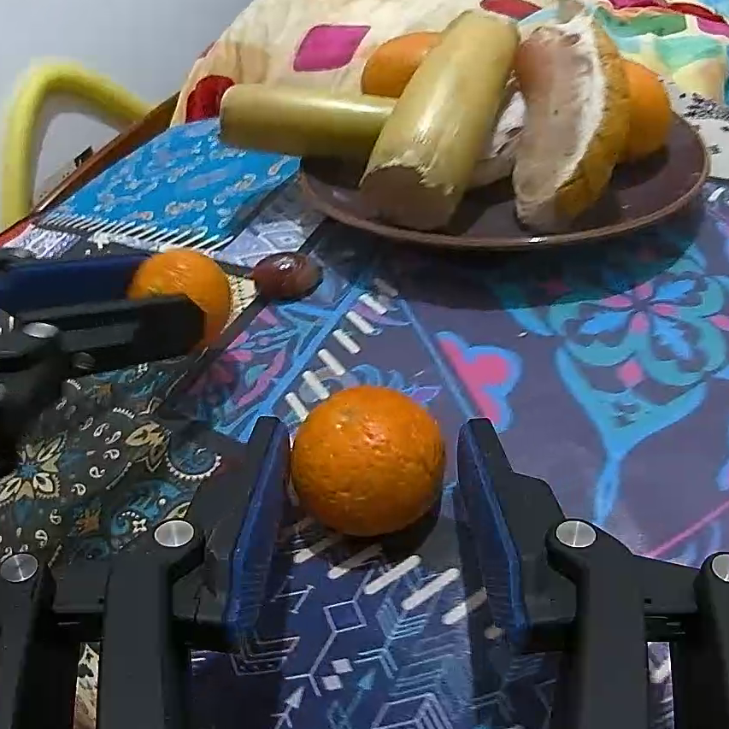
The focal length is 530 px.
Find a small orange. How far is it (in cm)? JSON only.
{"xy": [367, 459], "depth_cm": 10.6}
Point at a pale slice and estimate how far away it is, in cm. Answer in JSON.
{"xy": [572, 77], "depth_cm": 17.6}
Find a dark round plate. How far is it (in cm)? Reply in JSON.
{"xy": [648, 189], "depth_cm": 19.9}
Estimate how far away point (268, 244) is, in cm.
23.6
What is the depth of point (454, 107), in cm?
18.3
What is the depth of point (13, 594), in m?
0.056
